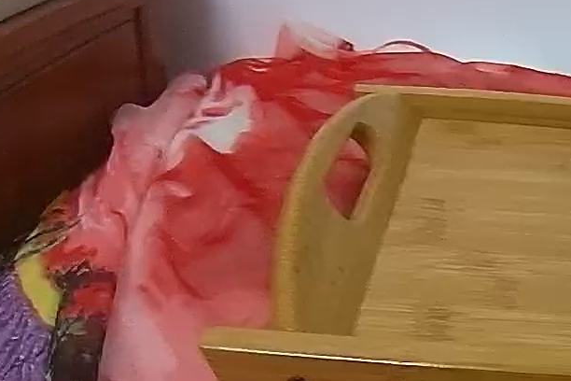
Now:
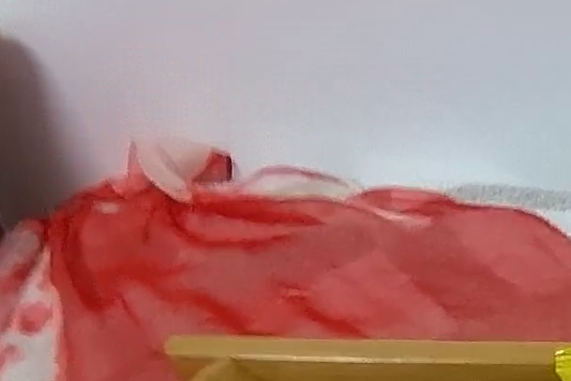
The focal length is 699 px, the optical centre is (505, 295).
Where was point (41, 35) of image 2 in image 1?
out of view
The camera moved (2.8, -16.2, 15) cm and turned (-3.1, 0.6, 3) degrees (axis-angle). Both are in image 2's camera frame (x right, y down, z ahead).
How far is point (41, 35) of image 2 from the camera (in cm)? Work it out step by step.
Match in image 1: out of view, so can't triangulate
Estimated depth ≈ 38.0 cm
